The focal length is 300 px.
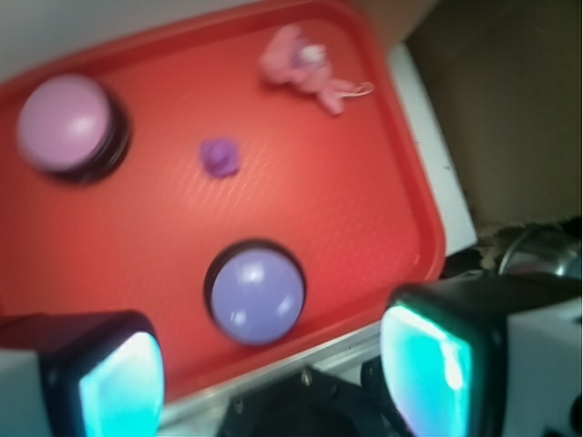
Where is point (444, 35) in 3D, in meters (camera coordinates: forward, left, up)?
(0.278, -0.164, 0.184)

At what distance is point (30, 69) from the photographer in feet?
0.81

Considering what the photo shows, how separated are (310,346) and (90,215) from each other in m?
0.22

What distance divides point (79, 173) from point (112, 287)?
3.89 inches

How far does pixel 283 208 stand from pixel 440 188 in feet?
0.55

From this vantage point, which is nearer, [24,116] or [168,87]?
[24,116]

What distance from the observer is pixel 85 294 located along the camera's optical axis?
0.25 meters

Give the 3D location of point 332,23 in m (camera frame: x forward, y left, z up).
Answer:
(0.290, -0.055, 0.200)

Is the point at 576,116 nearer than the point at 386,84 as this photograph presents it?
Yes

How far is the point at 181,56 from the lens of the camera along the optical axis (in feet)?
0.89

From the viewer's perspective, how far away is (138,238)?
0.26 metres

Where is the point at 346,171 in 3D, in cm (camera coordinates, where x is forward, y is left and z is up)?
(28.3, -6.6, 4.8)

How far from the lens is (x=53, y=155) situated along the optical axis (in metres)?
0.22

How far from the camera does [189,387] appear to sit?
24.6cm

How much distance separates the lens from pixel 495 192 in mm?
281

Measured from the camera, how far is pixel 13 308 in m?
0.24

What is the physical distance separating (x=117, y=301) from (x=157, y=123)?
0.523ft

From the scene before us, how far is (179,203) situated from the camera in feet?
0.86

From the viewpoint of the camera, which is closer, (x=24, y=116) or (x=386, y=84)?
(x=24, y=116)

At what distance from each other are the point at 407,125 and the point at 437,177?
0.220ft

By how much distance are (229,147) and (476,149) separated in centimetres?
24.0
